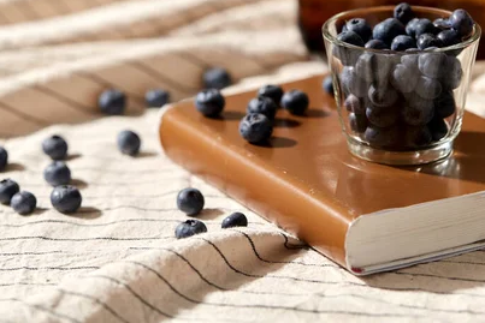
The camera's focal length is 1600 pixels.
Which is largest, the glass cup rim or the glass cup base?
the glass cup rim
Would the blueberry in glass cup at <401, 79> go between two walls 10 cm apart?
yes
Quick one: depth of the glass cup rim?
71.4 cm
i need the depth for the glass cup base
74.2 cm
